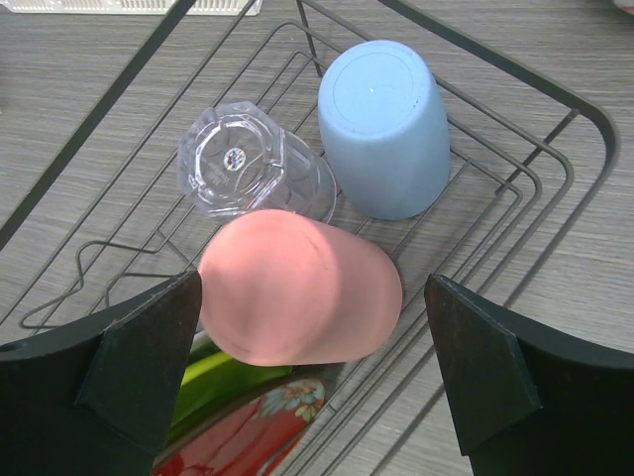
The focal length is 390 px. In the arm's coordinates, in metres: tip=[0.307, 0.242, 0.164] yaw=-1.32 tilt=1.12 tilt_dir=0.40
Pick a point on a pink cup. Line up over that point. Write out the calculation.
Pink cup: pixel (300, 292)
Going straight down, the gripper lands at: (311, 284)
Error right in the picture ~ -0.001 m
Error up in the picture ~ -0.003 m
Picture right, in the arm's axes = (cos(yaw), sin(yaw)) = (cos(-1.32), sin(-1.32)) = (0.248, -0.969)
Picture up, in the arm's axes = (-sin(yaw), cos(yaw)) = (0.969, 0.248)
Move = error right * picture right + error up * picture up = -0.001 * (0.248, -0.969) + (-0.003) * (0.969, 0.248) = (-0.003, 0.000) m
New position = tip + move = (0.307, 0.242) + (-0.003, 0.000) = (0.304, 0.242) m
Distance to move = sqrt((-0.003)**2 + 0.000**2) = 0.003 m
Lined up before the move (within 0.02 m)? 0.003 < 0.02, so yes
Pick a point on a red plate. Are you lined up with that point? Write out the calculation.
Red plate: pixel (248, 440)
Going straight down, the gripper lands at: (311, 284)
Error right in the picture ~ -0.065 m
Error up in the picture ~ -0.082 m
Picture right, in the arm's axes = (cos(yaw), sin(yaw)) = (cos(-1.32), sin(-1.32)) = (0.248, -0.969)
Picture up, in the arm's axes = (-sin(yaw), cos(yaw)) = (0.969, 0.248)
Move = error right * picture right + error up * picture up = -0.065 * (0.248, -0.969) + (-0.082) * (0.969, 0.248) = (-0.096, 0.043) m
New position = tip + move = (0.307, 0.242) + (-0.096, 0.043) = (0.211, 0.285) m
Distance to move = sqrt((-0.096)**2 + 0.043**2) = 0.105 m
Lined up (within 0.02 m)? 0.105 >= 0.02, so no
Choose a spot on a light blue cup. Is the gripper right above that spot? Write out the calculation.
Light blue cup: pixel (383, 129)
Going straight down, the gripper lands at: (311, 284)
Error right in the picture ~ 0.028 m
Error up in the picture ~ 0.069 m
Picture right, in the arm's axes = (cos(yaw), sin(yaw)) = (cos(-1.32), sin(-1.32)) = (0.248, -0.969)
Picture up, in the arm's axes = (-sin(yaw), cos(yaw)) = (0.969, 0.248)
Move = error right * picture right + error up * picture up = 0.028 * (0.248, -0.969) + 0.069 * (0.969, 0.248) = (0.074, -0.010) m
New position = tip + move = (0.307, 0.242) + (0.074, -0.010) = (0.381, 0.232) m
Distance to move = sqrt(0.074**2 + (-0.010)**2) = 0.075 m
Lined up (within 0.02 m)? 0.075 >= 0.02, so no
